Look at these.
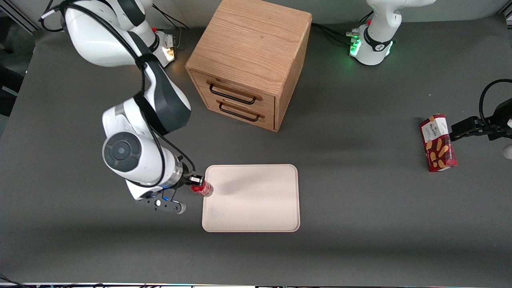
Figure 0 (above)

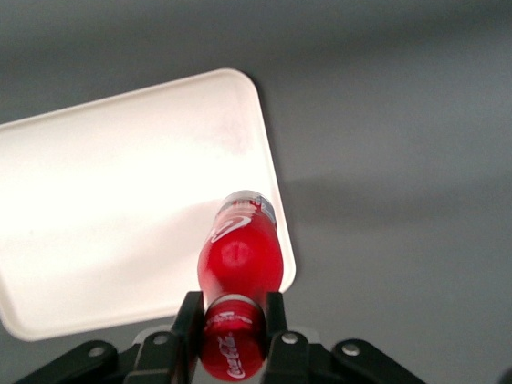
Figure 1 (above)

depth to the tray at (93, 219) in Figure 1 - 16 inches
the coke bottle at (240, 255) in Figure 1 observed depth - 7 inches
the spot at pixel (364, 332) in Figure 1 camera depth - 17 inches
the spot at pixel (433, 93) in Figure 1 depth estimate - 15 inches
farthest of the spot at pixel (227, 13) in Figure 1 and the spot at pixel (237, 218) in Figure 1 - the spot at pixel (227, 13) in Figure 1
